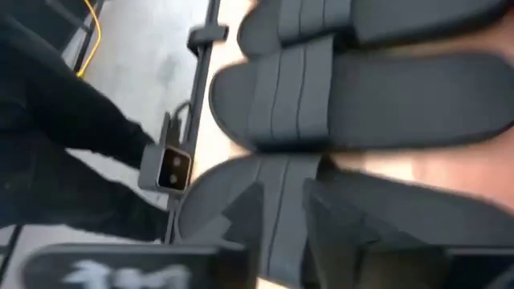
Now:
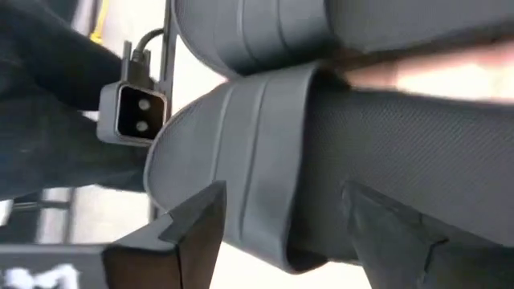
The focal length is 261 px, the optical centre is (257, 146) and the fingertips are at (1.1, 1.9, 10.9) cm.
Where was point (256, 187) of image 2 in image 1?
[277, 232]
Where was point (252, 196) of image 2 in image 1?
[277, 237]
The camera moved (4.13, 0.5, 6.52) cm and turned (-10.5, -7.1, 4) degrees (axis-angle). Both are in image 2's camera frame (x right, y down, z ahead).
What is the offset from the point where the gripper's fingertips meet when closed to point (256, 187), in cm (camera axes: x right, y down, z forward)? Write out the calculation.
Same point in image 1: (277, 232)
Lens distortion: small
Corrected for the turn = (277, 232) rotated by (10.5, 7.1, -4) degrees = (313, 180)
Parallax in x = 313 - 256 = 57 px
Pixels from centre = 313 - 257 = 56 px
Depth = (focal length × move right - pixels from centre × move ahead) / parallax = (261 × 4.13 - 56 × 6.52) / 57 = (1077.93 - 365.12) / 57 = 712.81 / 57 = 12.5 cm
Right of the camera = (x - centre x) × depth / focal length = (256 - 257) × 12.5 / 261 = 0.0 cm
Down from the camera = (y - centre y) × depth / focal length = (187 - 146) × 12.5 / 261 = 2.0 cm
From the fingertips = (right, down, depth) - fingertips = (0.0, 2.0, 12.5) - (1.1, 1.9, 10.9) = (-1.1, 0.1, 1.6) cm
Between the fingers? maybe
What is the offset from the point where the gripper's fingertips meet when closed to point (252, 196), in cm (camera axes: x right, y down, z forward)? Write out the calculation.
Same point in image 1: (277, 237)
Lens distortion: small
Corrected for the turn = (277, 237) rotated by (10.5, 7.1, -4) degrees = (313, 185)
Parallax in x = 313 - 252 = 61 px
Pixels from centre = 313 - 257 = 56 px
Depth = (focal length × move right - pixels from centre × move ahead) / parallax = (261 × 4.13 - 56 × 6.52) / 61 = (1077.93 - 365.12) / 61 = 712.81 / 61 = 11.7 cm
Right of the camera = (x - centre x) × depth / focal length = (252 - 257) × 11.7 / 261 = -0.2 cm
Down from the camera = (y - centre y) × depth / focal length = (196 - 146) × 11.7 / 261 = 2.2 cm
From the fingertips = (right, down, depth) - fingertips = (-0.2, 2.2, 11.7) - (1.1, 1.9, 10.9) = (-1.3, 0.3, 0.8) cm
Between the fingers? maybe
